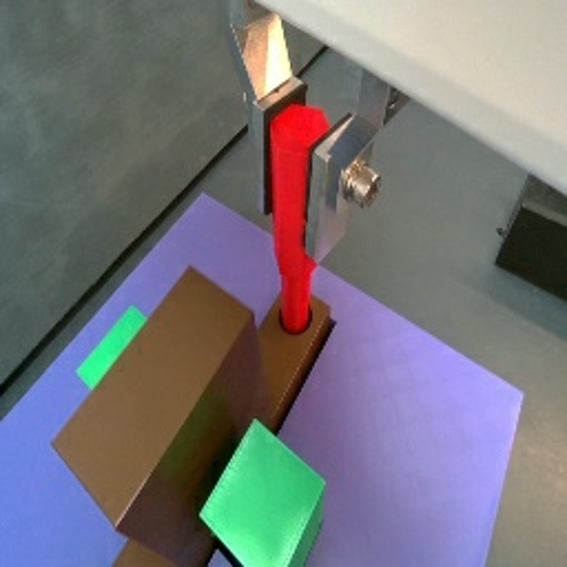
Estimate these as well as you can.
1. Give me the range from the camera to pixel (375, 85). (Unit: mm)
94 millimetres
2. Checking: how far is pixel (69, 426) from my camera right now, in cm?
10.1 centimetres
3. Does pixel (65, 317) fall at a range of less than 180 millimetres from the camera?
no
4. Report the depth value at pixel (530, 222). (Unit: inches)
9.8 inches
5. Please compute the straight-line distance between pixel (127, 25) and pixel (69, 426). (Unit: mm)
321 millimetres
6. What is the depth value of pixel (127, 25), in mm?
324 millimetres
